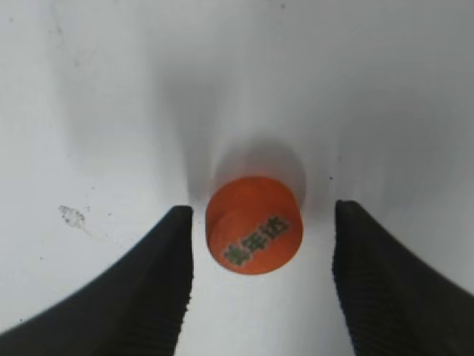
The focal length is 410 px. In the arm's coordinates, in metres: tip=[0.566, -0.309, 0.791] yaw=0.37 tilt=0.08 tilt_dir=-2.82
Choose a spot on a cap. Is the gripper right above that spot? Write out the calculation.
Cap: at (254, 235)
Spot straight below the gripper: (264, 235)
Gap right in the picture: about -0.002 m
Gap up in the picture: about 0.005 m
Picture right, in the arm's axes = (cos(yaw), sin(yaw)) = (cos(0.37), sin(0.37)) = (0.932, 0.362)
Picture up, in the arm's axes = (-sin(yaw), cos(yaw)) = (-0.362, 0.932)
Move = gap right * picture right + gap up * picture up = -0.002 * (0.932, 0.362) + 0.005 * (-0.362, 0.932) = (-0.004, 0.004) m
Target = tip + move = (0.566, -0.309) + (-0.004, 0.004) = (0.562, -0.305) m
Distance to move = sqrt((-0.004)^2 + 0.004^2) = 0.006 m
Lined up (within 0.02 m)? 0.006 < 0.02, so yes
